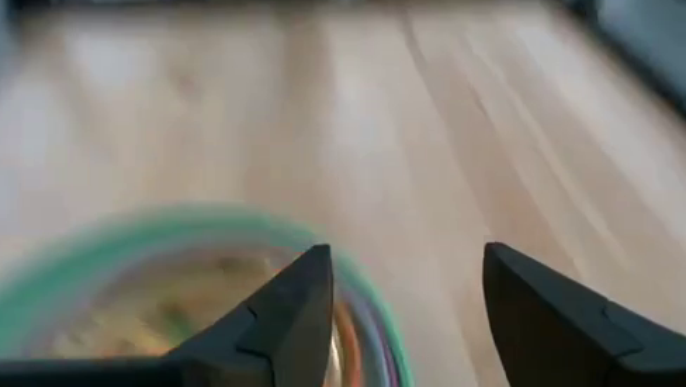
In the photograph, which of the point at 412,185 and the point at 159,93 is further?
the point at 159,93

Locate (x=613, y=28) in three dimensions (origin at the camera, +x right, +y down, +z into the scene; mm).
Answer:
(308, -187, 508)

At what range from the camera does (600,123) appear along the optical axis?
0.400 meters

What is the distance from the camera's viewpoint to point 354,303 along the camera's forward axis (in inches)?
8.70

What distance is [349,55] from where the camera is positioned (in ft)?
1.528

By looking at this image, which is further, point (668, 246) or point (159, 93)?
point (159, 93)

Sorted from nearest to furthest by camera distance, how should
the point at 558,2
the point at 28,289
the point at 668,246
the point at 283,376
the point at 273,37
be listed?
the point at 283,376
the point at 28,289
the point at 668,246
the point at 273,37
the point at 558,2

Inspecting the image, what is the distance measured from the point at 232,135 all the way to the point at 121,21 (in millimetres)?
232

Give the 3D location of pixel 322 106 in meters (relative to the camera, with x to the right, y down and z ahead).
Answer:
(-0.018, -0.077, 0.408)

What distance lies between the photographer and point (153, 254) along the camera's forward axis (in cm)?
24.6

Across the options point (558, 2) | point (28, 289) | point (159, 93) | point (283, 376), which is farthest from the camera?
point (558, 2)

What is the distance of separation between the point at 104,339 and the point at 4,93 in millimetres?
294

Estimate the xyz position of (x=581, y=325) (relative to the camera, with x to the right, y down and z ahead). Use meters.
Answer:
(0.035, 0.019, 0.066)

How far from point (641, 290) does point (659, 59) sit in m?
0.298

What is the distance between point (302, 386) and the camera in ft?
0.258

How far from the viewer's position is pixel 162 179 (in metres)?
0.340

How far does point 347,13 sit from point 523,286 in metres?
0.496

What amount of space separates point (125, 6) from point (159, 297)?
0.410 m

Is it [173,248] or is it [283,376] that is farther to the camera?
[173,248]

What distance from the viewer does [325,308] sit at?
96mm

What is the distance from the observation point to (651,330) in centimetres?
6.4

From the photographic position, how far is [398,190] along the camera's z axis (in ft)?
1.094

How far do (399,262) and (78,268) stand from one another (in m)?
0.180
